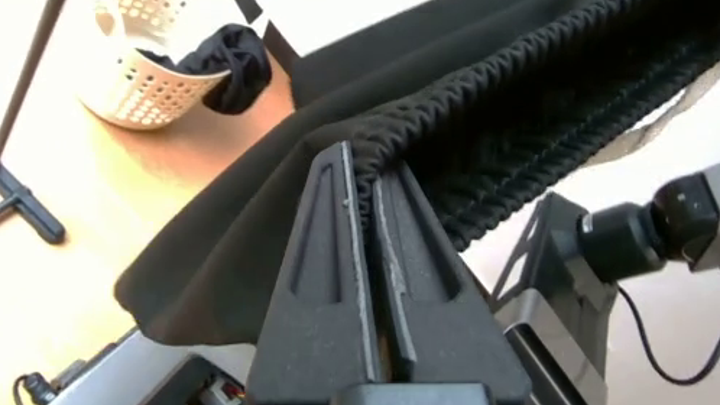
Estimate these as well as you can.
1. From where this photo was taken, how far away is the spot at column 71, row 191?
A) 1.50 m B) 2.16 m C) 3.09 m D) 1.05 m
D
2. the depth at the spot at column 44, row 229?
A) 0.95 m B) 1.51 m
A
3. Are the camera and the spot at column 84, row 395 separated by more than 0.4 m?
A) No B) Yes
B
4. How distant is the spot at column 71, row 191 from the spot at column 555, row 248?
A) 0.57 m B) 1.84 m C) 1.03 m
C
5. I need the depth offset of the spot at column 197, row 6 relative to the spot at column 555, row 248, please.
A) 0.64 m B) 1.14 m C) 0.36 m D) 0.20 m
A
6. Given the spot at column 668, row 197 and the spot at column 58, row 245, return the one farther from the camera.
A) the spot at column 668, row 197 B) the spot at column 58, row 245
B
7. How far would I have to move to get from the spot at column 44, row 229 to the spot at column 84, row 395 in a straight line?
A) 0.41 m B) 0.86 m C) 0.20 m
A
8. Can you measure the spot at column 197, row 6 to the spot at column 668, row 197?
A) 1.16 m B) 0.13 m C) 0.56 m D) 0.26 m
A
